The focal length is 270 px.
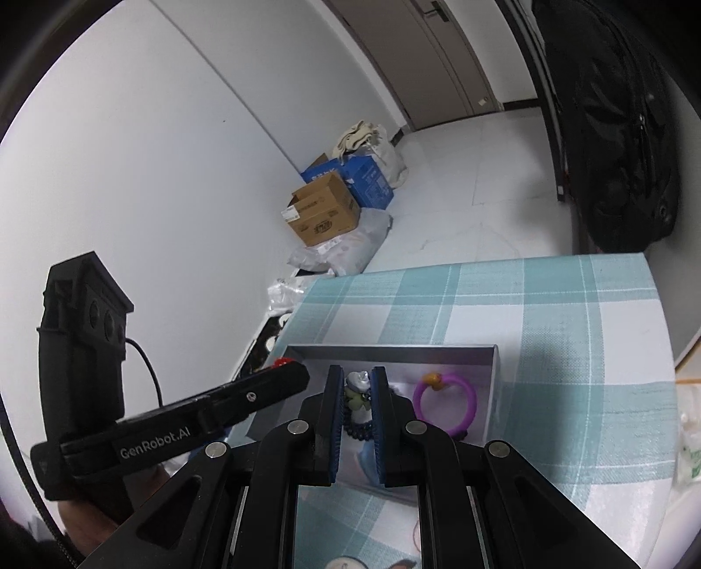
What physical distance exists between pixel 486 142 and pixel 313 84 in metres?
1.113

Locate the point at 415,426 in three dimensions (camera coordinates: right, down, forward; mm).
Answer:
(18, 38, 77)

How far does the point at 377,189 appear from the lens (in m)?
1.242

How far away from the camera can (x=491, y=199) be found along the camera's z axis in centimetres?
95.3

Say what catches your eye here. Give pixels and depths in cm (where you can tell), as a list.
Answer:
- purple ring bracelet (444, 401)
- grey open box (493, 384): 12.5 cm

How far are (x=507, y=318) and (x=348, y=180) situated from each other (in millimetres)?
1091

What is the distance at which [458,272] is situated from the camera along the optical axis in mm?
270

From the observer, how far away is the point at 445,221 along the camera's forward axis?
1.019m

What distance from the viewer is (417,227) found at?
1087 millimetres

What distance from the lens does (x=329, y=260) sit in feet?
3.433

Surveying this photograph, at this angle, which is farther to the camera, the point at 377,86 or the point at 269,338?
the point at 377,86

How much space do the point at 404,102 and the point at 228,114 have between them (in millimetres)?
1631

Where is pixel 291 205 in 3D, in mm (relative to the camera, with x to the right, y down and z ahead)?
(-268, -402, 1032)

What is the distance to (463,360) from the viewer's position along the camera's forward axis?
0.528 ft

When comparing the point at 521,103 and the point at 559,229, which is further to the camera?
the point at 521,103

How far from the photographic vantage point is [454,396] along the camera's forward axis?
19.0 centimetres

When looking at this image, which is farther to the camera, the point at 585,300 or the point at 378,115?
the point at 378,115

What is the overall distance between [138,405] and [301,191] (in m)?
1.096
